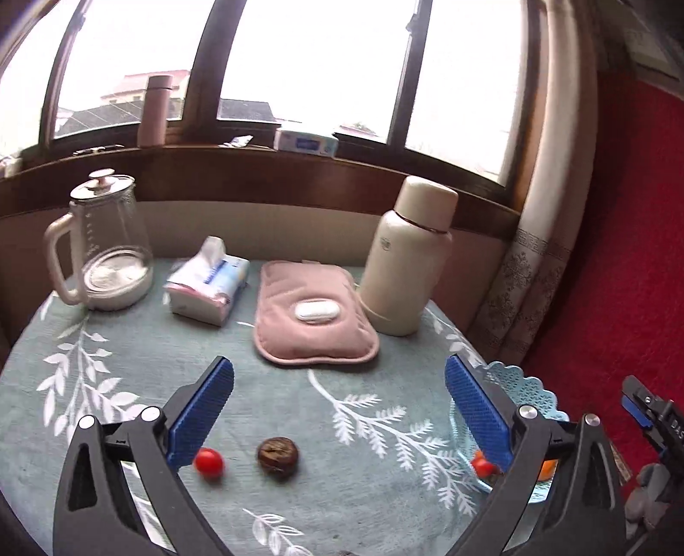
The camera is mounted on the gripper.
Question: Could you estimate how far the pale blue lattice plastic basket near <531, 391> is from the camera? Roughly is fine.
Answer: 30 centimetres

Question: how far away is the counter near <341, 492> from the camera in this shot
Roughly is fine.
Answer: 19 centimetres

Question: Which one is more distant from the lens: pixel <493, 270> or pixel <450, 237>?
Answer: pixel <493, 270>

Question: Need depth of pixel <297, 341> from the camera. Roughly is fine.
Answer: 33 centimetres

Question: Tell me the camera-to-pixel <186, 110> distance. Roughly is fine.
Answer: 47 centimetres

